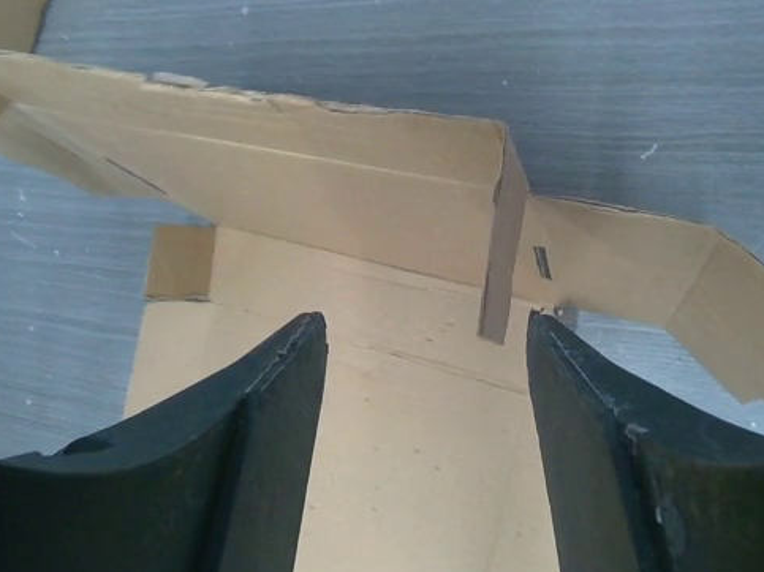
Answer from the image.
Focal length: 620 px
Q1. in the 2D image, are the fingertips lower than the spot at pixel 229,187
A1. yes

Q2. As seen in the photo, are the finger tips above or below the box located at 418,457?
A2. above

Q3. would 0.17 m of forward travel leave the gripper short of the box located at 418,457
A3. no

